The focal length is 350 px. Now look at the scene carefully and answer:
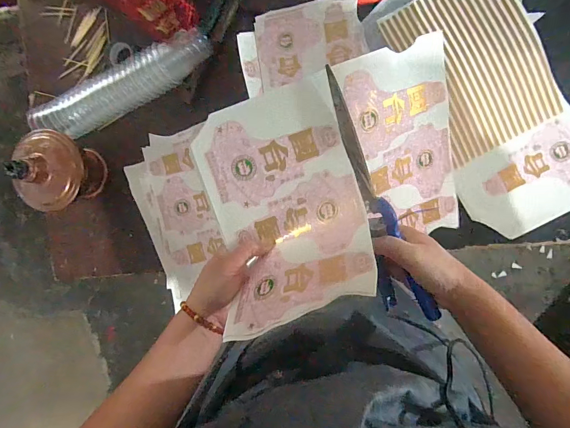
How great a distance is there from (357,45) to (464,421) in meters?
0.459

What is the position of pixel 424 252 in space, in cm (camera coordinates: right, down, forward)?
(14.2, 3.9, 35.3)

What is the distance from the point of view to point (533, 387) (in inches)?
12.51

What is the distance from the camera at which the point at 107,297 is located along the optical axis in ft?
4.472

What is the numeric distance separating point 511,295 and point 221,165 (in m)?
1.231

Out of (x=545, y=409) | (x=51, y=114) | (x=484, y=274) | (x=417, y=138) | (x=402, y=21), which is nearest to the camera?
(x=545, y=409)

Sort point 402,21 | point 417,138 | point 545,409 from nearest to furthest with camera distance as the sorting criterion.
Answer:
point 545,409 → point 417,138 → point 402,21

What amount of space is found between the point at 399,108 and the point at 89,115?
0.473m

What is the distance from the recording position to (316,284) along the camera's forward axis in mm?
330

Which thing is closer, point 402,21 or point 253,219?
point 253,219

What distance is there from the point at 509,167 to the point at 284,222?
13.74 inches

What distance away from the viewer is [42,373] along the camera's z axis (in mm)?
1568

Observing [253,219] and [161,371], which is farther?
[253,219]

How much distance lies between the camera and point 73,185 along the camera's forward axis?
1.689ft

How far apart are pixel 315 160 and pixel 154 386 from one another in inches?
11.24

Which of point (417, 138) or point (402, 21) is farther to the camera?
point (402, 21)

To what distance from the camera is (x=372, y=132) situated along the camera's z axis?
400 mm

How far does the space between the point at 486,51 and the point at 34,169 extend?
2.110 ft

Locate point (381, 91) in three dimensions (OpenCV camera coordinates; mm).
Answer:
(109, -138, 392)

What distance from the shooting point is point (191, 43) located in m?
0.518

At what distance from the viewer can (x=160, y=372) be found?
1.144 feet

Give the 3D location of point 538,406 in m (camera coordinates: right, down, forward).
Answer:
(0.229, 0.174, 0.314)

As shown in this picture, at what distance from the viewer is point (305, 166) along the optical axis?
1.289 ft
